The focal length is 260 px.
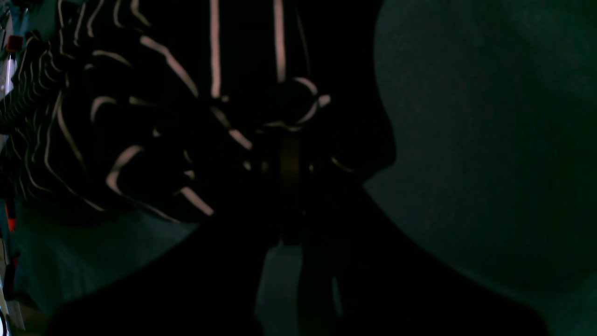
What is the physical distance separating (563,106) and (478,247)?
6.1 centimetres

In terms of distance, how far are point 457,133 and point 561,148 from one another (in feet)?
0.11

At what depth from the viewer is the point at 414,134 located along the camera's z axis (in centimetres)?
12.1

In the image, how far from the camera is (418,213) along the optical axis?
0.379 feet

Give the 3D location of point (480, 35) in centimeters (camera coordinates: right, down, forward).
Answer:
(7.4, -5.4, 10.4)

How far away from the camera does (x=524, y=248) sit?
9.8 cm

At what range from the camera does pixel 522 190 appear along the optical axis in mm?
97

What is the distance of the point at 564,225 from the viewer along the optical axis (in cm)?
9.0

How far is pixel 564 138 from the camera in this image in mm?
90

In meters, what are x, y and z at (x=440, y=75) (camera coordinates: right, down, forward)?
(0.063, -0.042, 0.114)

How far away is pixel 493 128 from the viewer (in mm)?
103

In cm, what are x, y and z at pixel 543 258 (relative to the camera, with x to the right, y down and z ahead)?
(9.1, 3.4, 9.4)

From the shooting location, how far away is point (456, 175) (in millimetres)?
111

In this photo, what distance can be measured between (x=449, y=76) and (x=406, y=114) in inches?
0.92

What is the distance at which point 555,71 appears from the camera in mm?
91

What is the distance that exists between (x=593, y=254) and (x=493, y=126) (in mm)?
54

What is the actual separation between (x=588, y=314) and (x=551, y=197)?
0.04m

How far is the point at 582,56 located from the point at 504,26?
1.07 inches
